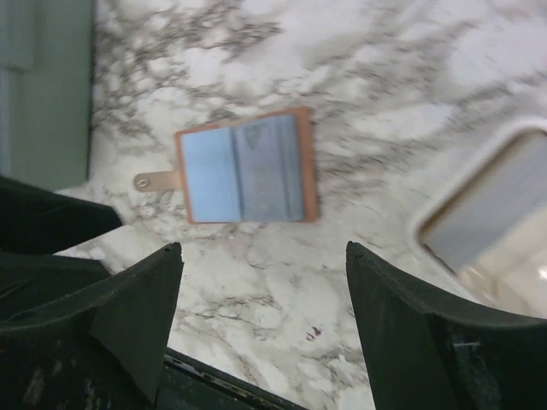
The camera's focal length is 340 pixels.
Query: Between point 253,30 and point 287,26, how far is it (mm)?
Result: 37
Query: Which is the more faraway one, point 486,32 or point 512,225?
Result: point 486,32
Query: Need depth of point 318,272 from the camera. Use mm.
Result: 318
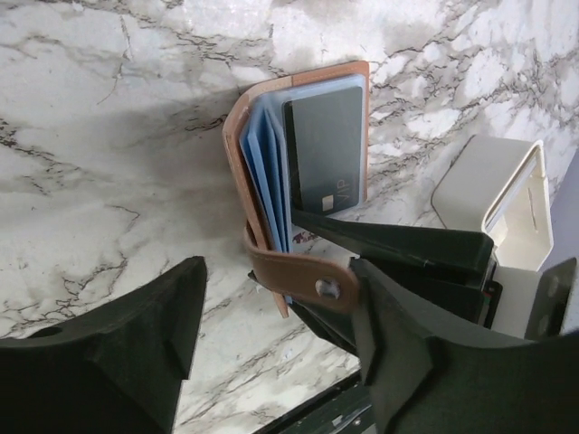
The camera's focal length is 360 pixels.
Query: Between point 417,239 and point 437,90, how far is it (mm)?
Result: 160
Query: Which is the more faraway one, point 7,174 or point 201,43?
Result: point 201,43
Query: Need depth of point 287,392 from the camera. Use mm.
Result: 348
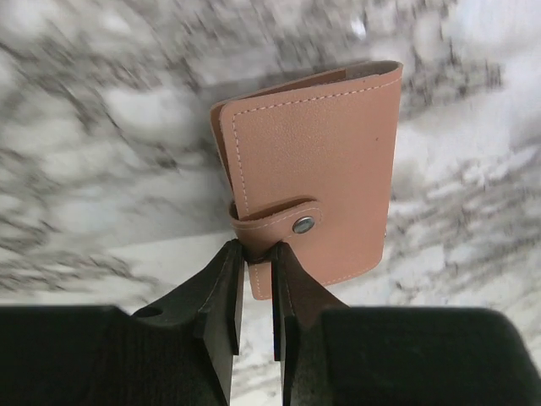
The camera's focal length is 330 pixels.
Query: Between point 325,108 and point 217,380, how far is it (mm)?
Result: 92
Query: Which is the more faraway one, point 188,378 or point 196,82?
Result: point 196,82
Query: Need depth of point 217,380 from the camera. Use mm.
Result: 86
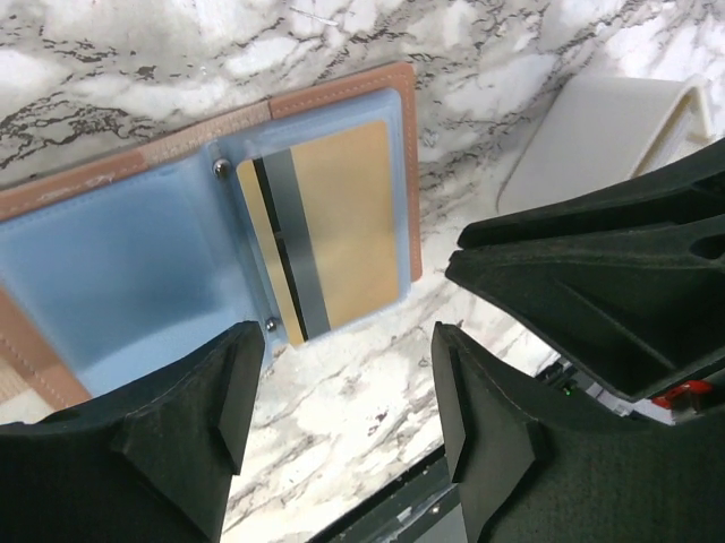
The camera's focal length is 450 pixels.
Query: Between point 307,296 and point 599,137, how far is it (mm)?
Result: 165
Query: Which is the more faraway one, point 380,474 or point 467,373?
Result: point 380,474
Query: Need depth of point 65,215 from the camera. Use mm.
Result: 115
